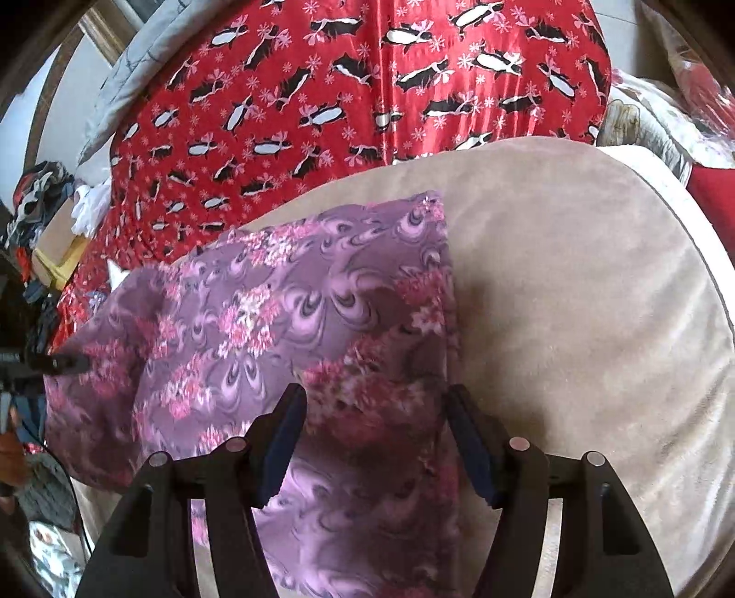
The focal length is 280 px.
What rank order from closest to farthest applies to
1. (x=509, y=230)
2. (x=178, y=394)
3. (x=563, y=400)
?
(x=563, y=400), (x=509, y=230), (x=178, y=394)

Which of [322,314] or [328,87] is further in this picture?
[328,87]

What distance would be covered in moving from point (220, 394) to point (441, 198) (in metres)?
0.218

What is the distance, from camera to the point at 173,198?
1.169ft

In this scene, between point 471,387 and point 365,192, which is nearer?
point 471,387

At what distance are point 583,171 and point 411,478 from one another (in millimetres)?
242

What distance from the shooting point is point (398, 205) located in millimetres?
200

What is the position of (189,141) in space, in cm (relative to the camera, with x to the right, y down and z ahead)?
(-25.2, -23.7, 27.3)

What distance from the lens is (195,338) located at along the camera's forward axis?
0.217m

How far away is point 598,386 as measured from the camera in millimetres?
101

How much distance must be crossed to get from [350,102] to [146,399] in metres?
0.377

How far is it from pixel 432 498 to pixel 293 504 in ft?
0.245

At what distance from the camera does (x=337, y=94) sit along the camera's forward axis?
0.237m

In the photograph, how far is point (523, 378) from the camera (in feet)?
0.398

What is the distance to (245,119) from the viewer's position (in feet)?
0.850

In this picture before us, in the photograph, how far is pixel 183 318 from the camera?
0.239 m

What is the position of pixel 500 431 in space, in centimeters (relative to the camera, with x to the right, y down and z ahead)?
(4.2, 3.8, 8.0)
